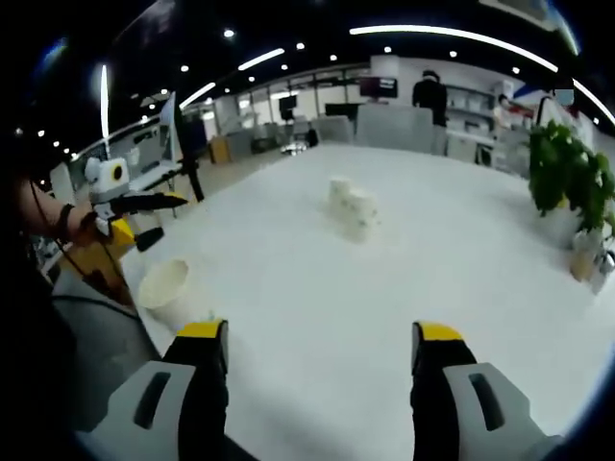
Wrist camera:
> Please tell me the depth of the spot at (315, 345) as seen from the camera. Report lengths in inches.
8.0 inches.
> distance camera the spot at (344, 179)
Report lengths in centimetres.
39.7 centimetres.
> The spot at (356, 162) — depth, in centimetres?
79.2 centimetres.
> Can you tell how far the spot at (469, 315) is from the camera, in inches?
7.7 inches.
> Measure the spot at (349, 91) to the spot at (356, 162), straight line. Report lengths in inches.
193.0 inches.
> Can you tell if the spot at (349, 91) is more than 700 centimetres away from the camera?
Nope.
